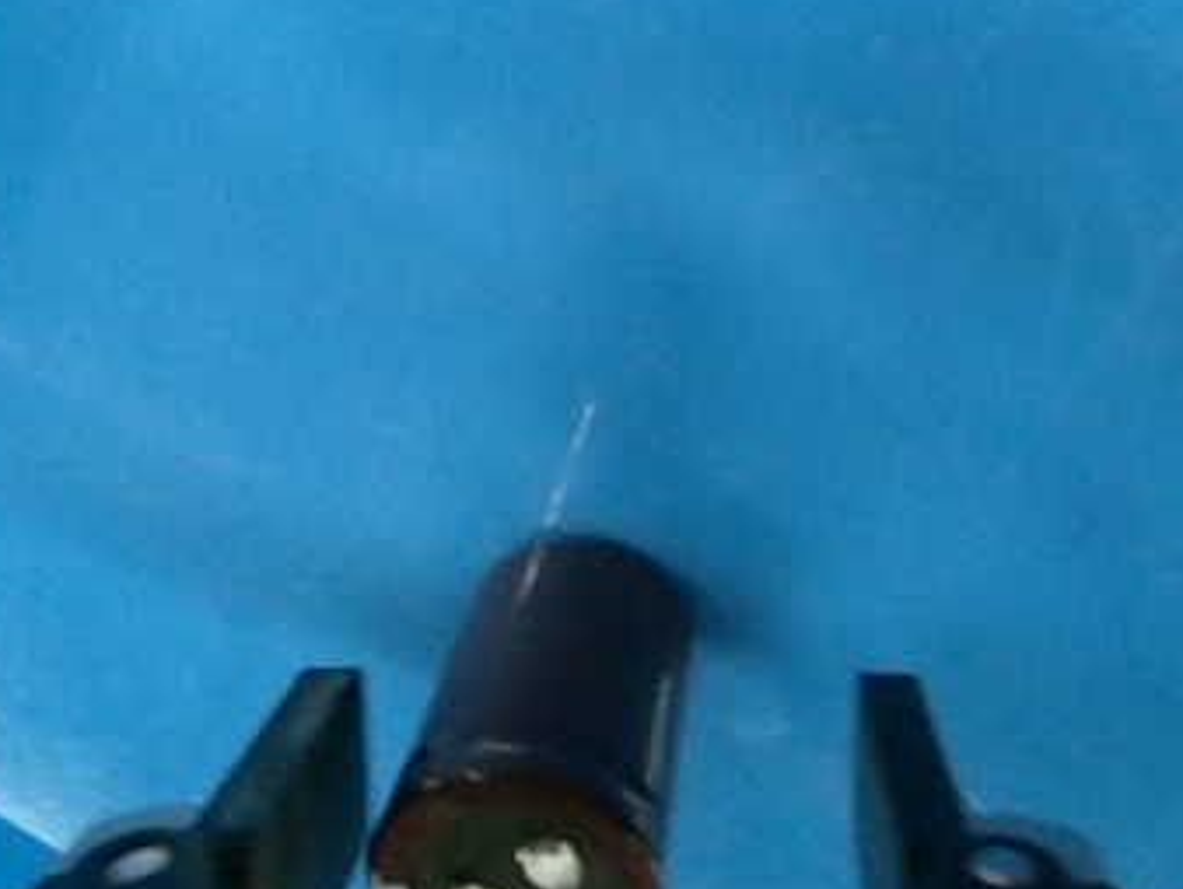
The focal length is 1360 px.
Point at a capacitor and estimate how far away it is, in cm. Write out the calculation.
Pixel: (558, 771)
Edges: (414, 755), (671, 784)
Apparent size = √((671 - 414)² + (784 - 755)²) = 259 px
Actual size ≈ 2.7 cm
Distance from the camera = focal length · actual size / apparent size = 1360 · 2.7 / 259 = 14.2 cm
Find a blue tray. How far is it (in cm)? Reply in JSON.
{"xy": [960, 120], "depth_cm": 15.1}
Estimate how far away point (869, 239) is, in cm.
15.7
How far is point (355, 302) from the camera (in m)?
0.16
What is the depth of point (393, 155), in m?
0.16
